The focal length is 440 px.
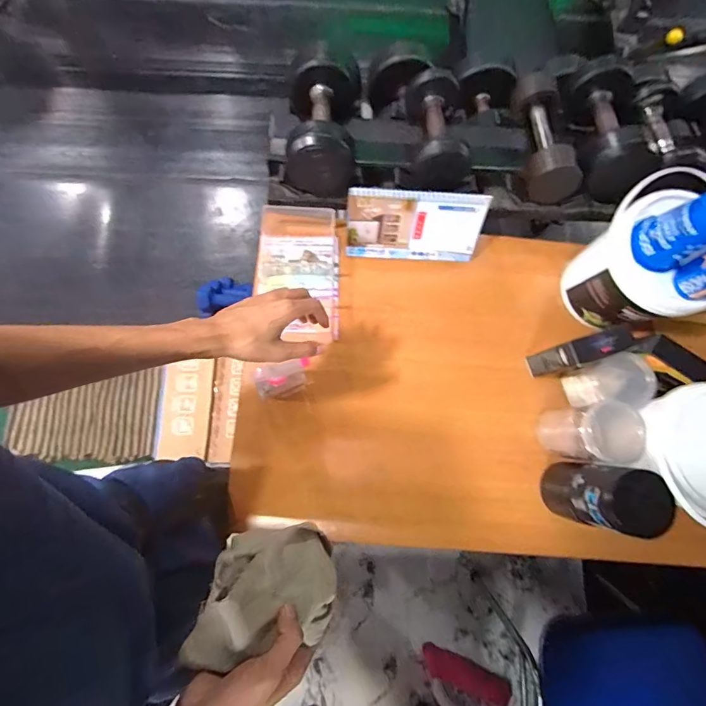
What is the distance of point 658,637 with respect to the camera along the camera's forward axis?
1.314 m

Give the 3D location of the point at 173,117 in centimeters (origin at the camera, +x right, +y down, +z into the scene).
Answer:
(-79.4, -103.7, 192.0)

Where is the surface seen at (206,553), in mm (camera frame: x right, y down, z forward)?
(-179, 245, 533)

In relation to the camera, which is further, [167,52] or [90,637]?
[167,52]

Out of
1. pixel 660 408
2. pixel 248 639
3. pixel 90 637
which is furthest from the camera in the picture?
pixel 660 408

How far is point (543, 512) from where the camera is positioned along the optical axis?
2.608 ft

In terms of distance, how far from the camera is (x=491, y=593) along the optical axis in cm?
155.5

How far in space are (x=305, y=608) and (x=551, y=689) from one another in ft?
4.632

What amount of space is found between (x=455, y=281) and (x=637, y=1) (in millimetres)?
2160

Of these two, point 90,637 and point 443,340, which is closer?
point 90,637

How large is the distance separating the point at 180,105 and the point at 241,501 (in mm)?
1891

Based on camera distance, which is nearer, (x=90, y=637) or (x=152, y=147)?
(x=90, y=637)

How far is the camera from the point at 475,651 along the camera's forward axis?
153.4 centimetres

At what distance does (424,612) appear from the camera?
4.985 ft

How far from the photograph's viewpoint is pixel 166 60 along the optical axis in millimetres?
2057

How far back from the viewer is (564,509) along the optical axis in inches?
30.56

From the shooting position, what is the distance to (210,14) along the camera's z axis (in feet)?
6.787

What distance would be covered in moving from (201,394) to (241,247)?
2.670 feet

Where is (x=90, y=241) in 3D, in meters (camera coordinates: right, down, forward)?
(-1.070, -0.454, 1.771)

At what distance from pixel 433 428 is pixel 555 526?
285 millimetres

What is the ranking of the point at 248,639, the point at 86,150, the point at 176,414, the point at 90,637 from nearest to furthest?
the point at 90,637 → the point at 248,639 → the point at 176,414 → the point at 86,150

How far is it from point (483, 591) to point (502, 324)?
114.3 centimetres

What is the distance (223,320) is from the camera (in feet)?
1.678
